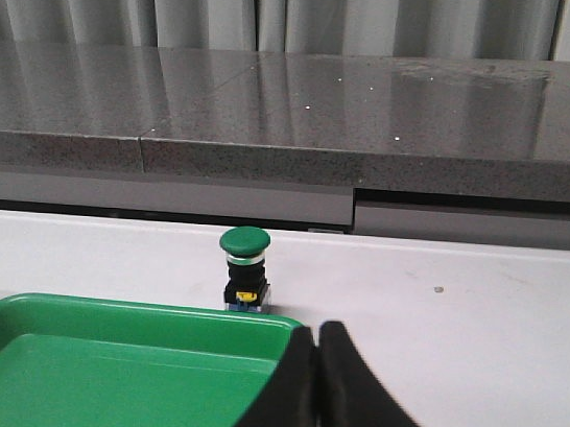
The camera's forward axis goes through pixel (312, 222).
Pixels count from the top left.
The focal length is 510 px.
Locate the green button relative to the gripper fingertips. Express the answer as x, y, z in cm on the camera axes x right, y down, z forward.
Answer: (-5.5, -1.8, 27.0)
